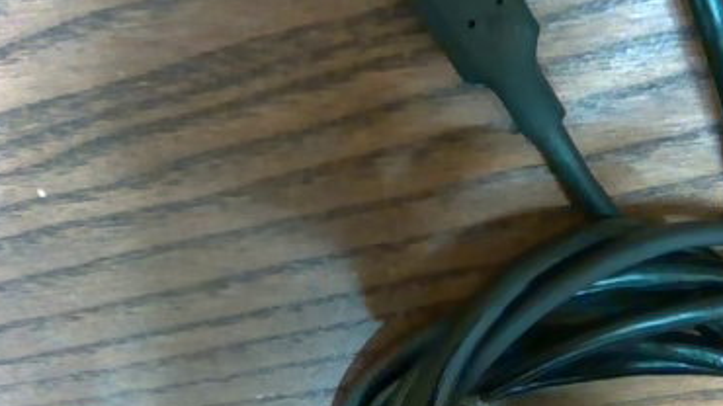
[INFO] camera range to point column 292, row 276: 0.108 metres
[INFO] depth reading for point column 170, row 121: 0.099 metres
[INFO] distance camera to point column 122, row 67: 0.096 metres
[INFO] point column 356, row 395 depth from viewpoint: 0.112 metres
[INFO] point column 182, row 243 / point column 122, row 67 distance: 0.029 metres
